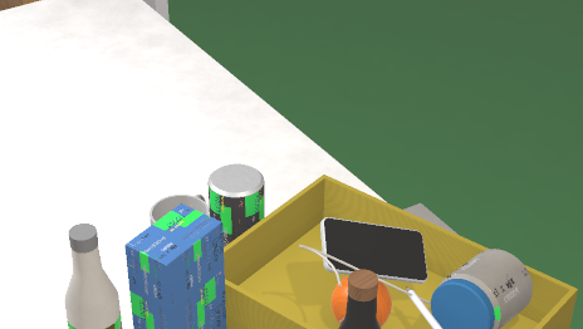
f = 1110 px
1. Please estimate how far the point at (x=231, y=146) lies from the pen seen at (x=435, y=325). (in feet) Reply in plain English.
Going straight from the point at (x=231, y=146) to the pen seen at (x=435, y=325) covers 1.8 ft.
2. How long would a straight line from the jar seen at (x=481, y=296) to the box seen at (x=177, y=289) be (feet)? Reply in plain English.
The 3D distance between the jar seen at (x=481, y=296) and the box seen at (x=177, y=289) comes to 1.1 ft.
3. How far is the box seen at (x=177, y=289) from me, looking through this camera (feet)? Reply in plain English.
Measured from the camera, the box seen at (x=177, y=289) is 4.1 ft away.
